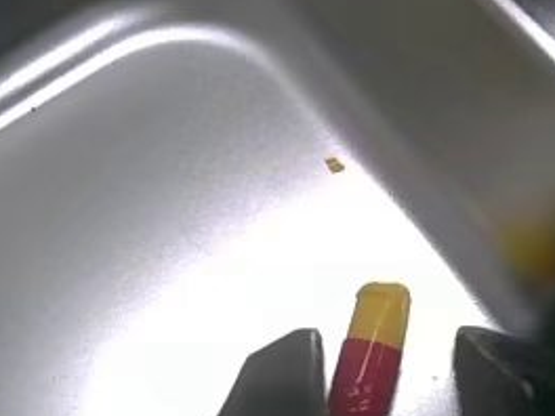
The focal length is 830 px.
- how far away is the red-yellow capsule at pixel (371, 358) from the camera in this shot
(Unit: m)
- The depth is 0.096 meters.
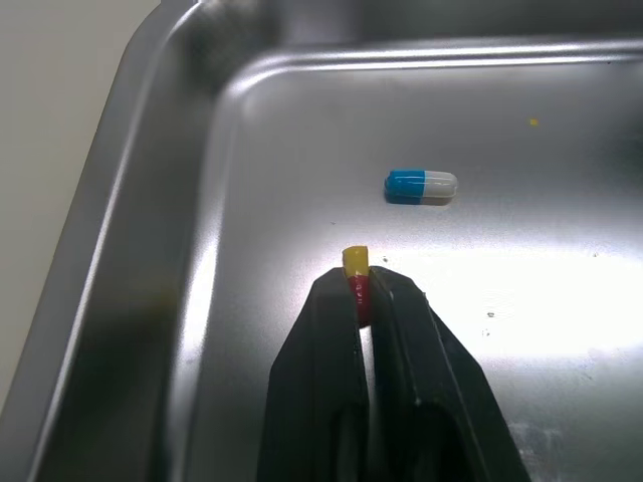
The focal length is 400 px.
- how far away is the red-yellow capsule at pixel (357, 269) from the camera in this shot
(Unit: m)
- The depth is 0.096 meters.
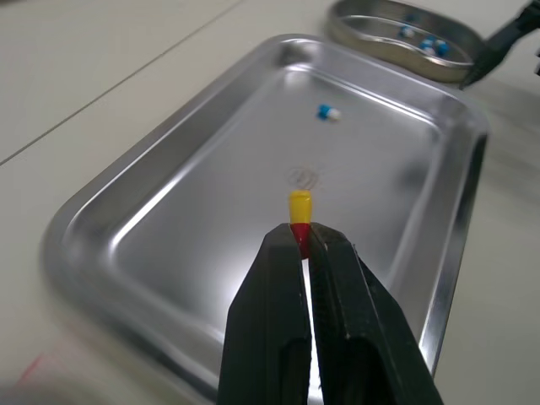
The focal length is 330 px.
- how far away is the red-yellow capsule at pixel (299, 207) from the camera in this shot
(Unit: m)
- The depth is 0.099 meters.
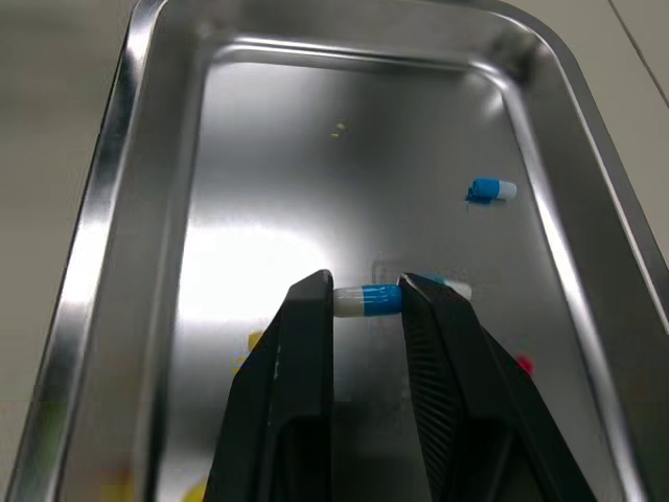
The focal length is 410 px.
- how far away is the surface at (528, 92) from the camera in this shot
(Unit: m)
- The depth is 0.210 meters.
